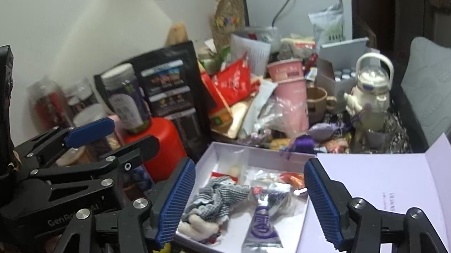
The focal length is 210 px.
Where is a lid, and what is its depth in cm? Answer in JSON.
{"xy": [123, 72], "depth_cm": 29.2}
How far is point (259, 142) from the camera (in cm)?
42.9
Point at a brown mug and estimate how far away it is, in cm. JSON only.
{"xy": [319, 101], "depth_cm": 51.8}
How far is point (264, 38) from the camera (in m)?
0.59
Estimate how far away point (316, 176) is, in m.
0.10
